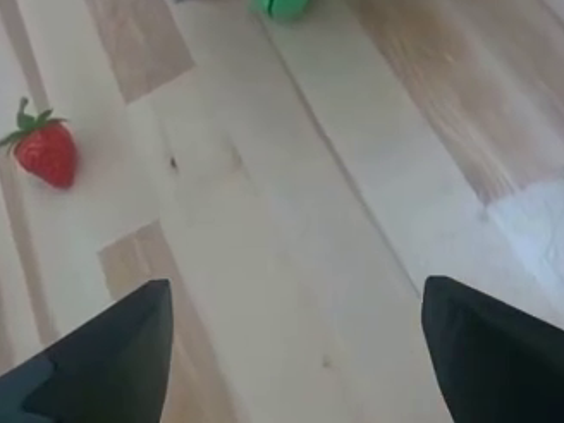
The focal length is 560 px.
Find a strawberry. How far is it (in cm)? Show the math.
Pixel: (43, 145)
Endpoints: (17, 129), (77, 162)
Size in pixels = √((77 − 17)² + (162 − 129)²) = 68 px
Physical size ≈ 3.5 cm
Distance from the camera = focal length × physical size / size in pixels = 560 × 3.5 / 68 = 28.8 cm
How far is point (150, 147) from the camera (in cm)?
30.6
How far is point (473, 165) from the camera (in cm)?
25.3
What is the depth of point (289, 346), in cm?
24.9
